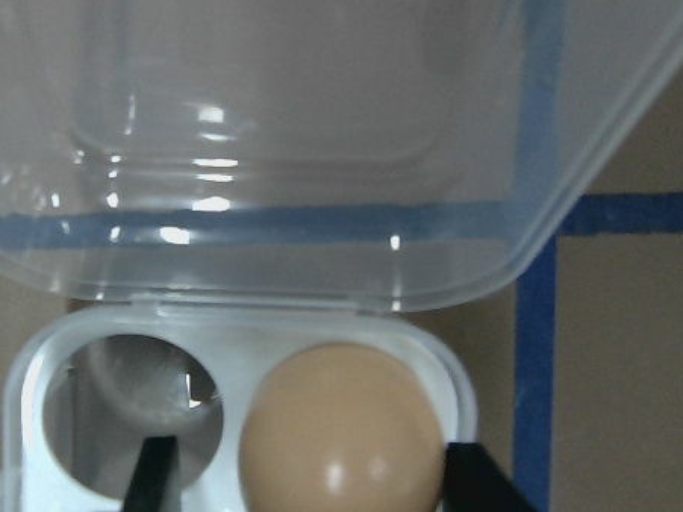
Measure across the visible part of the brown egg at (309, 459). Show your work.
True size ≈ 3.8 cm
Edge pixels: (238, 453), (443, 472)
Size in the image = √((443 − 238)² + (472 − 453)²) = 206 px
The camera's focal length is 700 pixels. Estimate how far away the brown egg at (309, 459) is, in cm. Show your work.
Depth = focal length × true size ÷ size in the image = 700 × 3.8 ÷ 206 = 12.9 cm
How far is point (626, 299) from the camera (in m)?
0.173
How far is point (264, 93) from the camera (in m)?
0.168
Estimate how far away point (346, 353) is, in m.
0.136
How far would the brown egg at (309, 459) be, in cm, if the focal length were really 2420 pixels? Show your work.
Depth = focal length × true size ÷ size in the image = 2420 × 3.8 ÷ 206 = 44.6 cm
